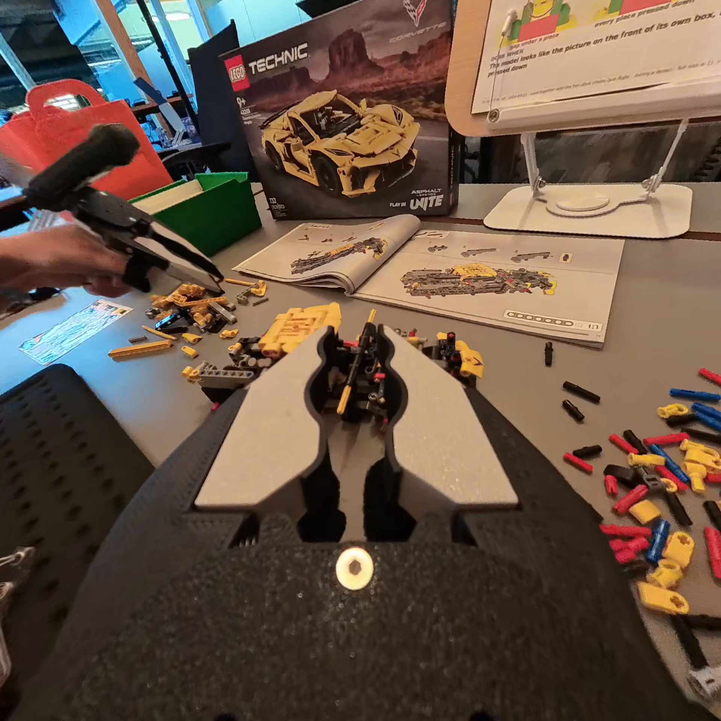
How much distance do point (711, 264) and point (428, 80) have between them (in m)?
0.388

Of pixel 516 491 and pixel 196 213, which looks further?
pixel 196 213

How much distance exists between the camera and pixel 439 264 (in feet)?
1.286

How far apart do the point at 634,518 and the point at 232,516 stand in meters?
0.213

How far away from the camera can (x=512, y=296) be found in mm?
320

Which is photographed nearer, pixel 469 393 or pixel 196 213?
pixel 469 393

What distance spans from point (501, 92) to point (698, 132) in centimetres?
340.0

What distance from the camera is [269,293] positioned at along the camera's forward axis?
1.427 ft

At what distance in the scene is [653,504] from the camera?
0.168 metres

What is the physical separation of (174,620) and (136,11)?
7773 mm

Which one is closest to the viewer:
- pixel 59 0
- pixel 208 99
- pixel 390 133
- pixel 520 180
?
pixel 390 133

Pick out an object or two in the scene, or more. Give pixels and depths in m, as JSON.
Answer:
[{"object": "partly built car", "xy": [300, 328], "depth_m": 0.245}, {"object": "instruction booklet", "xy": [487, 273], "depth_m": 0.359}, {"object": "green bin", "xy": [218, 210], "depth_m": 0.568}, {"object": "white stand", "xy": [585, 210], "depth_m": 0.406}]

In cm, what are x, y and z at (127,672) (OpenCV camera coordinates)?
(-3.0, 4.1, 4.0)

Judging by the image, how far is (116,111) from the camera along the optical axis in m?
0.840

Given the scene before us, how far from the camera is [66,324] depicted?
498 millimetres

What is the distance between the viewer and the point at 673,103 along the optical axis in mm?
262

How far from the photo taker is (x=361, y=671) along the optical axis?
0.130 feet

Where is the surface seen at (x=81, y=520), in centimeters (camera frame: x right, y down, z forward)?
(-19.3, 11.1, 20.9)
